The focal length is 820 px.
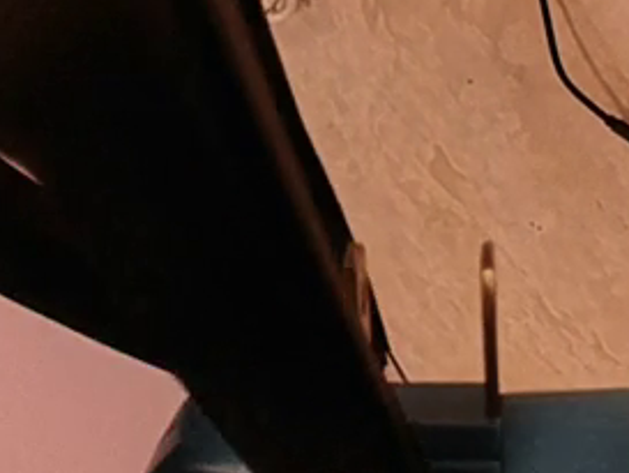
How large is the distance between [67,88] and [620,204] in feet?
1.317

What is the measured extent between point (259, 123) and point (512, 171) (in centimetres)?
42.8

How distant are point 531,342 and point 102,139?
522mm

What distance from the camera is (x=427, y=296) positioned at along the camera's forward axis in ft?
1.998

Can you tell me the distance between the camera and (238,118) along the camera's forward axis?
0.160ft

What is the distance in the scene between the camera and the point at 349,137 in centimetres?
57.6

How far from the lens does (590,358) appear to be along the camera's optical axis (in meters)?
0.497

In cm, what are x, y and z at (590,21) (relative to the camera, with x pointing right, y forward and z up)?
(12.9, 35.9, 10.1)

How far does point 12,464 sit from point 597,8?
1.704 feet

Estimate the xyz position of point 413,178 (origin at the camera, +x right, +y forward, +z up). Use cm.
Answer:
(6.6, 54.1, 3.8)

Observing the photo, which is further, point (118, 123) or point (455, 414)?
point (455, 414)

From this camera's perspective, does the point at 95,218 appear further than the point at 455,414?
No

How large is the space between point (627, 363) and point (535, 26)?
0.217 metres

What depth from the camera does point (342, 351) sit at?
0.200ft

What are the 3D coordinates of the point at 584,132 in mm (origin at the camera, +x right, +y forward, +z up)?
(138, 401, 53)

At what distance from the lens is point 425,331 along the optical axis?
64.4 centimetres

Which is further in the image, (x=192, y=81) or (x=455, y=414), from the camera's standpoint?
(x=455, y=414)

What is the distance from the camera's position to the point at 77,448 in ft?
2.011

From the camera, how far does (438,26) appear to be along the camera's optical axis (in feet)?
1.455

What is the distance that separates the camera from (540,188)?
45.0cm

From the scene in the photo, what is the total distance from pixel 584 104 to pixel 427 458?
33.0 centimetres
